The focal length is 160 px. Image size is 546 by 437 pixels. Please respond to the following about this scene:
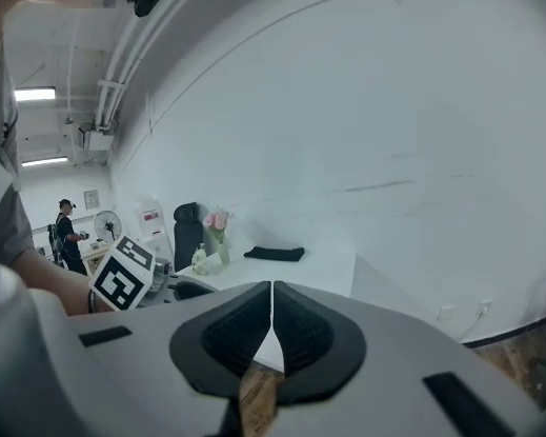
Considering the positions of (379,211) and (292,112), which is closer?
(379,211)

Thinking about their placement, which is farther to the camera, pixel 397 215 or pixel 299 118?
pixel 299 118

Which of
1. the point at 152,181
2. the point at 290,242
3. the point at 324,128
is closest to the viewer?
the point at 324,128

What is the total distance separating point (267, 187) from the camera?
0.884 m

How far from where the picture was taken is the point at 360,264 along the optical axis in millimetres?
725

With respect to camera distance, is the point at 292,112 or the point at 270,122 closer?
the point at 292,112

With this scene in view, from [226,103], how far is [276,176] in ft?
2.029

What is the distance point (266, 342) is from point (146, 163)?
93.96 inches

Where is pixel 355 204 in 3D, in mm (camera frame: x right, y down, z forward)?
(373, -59, 674)

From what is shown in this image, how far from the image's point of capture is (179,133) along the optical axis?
120.2 centimetres

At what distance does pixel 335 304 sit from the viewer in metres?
0.077

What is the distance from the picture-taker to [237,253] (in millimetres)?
1044

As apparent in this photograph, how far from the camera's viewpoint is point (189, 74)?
98.9cm

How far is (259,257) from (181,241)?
827mm

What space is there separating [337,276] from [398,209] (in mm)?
390

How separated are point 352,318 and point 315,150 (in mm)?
754

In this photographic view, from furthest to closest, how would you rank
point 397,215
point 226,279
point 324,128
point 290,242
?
1. point 290,242
2. point 226,279
3. point 324,128
4. point 397,215

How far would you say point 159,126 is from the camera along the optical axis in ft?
4.524

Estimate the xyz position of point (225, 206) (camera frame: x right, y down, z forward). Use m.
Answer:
(-0.335, -0.080, 1.096)

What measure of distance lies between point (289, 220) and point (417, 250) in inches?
25.40

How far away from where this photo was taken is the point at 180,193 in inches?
54.31

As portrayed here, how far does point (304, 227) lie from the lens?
2.728 feet

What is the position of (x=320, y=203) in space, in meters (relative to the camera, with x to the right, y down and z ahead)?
(0.232, -0.071, 0.757)
